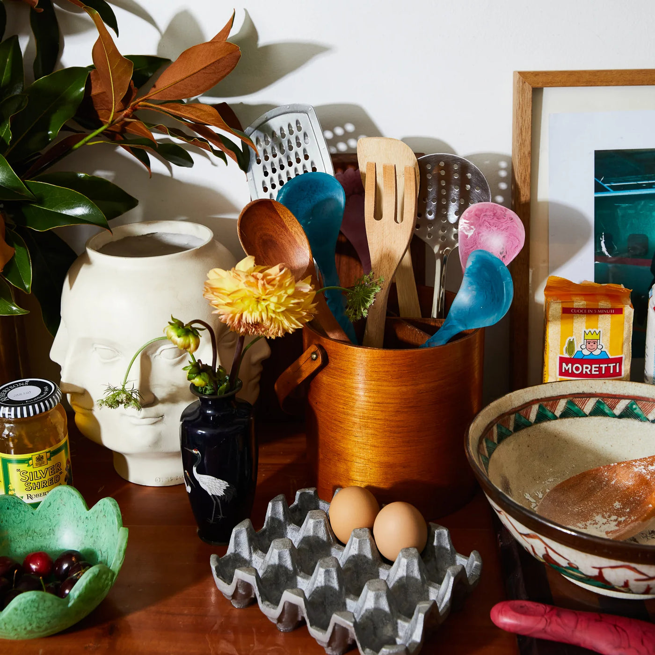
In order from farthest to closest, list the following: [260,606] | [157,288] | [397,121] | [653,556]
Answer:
1. [397,121]
2. [157,288]
3. [260,606]
4. [653,556]

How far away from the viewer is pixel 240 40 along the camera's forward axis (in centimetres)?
81

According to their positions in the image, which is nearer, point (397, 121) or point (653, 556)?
point (653, 556)

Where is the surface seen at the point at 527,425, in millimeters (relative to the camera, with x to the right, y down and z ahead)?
(207, 101, 700)

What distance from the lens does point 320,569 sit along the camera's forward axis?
58 centimetres

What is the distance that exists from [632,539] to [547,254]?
35 cm

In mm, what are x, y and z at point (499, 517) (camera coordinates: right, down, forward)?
(149, 163, 583)

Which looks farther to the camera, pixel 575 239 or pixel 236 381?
pixel 575 239

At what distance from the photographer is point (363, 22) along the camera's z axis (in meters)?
0.80

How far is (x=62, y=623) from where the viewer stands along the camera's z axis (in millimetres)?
567

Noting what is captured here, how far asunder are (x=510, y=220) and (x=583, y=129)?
0.56ft

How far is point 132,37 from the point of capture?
820mm

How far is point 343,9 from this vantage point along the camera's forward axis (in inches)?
31.3

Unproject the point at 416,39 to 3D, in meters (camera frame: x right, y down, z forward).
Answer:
(0.11, -0.34, 0.80)

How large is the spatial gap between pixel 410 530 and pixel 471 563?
6 cm

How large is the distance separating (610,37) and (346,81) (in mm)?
311

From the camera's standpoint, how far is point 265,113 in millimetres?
805

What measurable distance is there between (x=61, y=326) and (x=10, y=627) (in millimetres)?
337

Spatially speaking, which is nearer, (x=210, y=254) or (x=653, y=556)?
(x=653, y=556)

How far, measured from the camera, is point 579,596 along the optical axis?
0.60 metres

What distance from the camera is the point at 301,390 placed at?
0.85 metres

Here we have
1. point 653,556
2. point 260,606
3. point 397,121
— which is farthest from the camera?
point 397,121

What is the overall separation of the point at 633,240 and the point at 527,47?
0.87 ft
